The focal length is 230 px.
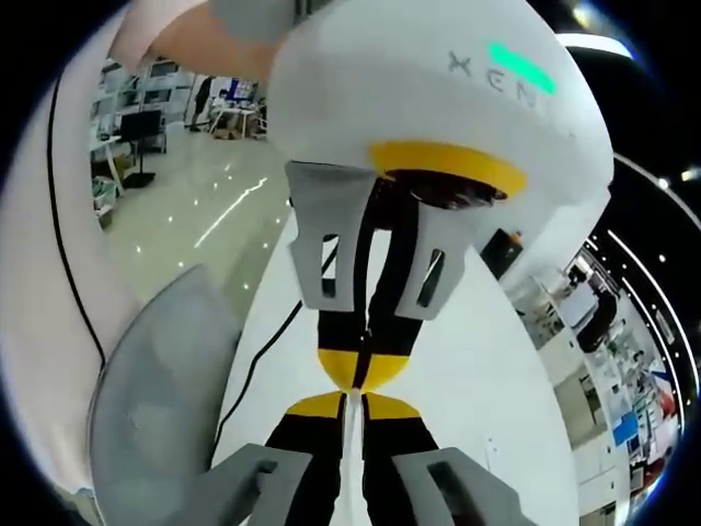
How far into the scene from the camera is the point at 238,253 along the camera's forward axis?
2140mm

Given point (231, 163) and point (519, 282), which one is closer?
point (519, 282)

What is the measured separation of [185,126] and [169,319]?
6.436 meters

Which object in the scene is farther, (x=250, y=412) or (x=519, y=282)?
(x=519, y=282)

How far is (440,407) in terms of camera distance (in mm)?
446

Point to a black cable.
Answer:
(288, 321)

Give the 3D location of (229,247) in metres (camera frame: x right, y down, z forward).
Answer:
(-1.259, -0.375, 2.152)

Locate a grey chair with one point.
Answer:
(153, 395)

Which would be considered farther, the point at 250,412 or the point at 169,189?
the point at 169,189

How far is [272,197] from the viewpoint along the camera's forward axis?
320.4 cm

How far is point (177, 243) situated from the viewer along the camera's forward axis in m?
1.863

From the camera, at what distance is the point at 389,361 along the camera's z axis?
0.110 metres

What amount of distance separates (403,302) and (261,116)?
5.753 m

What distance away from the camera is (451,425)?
41.5 cm

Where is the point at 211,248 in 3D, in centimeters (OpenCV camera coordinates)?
(-141.7, -35.7, 204.4)

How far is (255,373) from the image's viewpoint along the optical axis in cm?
35.9

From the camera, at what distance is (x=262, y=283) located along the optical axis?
20.28 inches

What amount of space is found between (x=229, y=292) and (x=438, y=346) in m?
1.754

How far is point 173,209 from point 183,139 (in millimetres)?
3145
